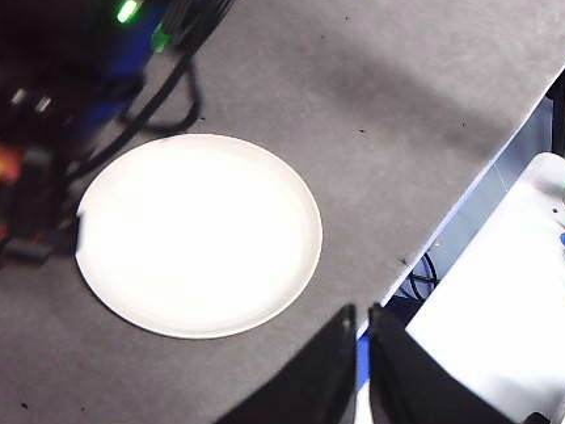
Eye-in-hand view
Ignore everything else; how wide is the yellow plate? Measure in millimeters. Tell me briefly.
198 mm
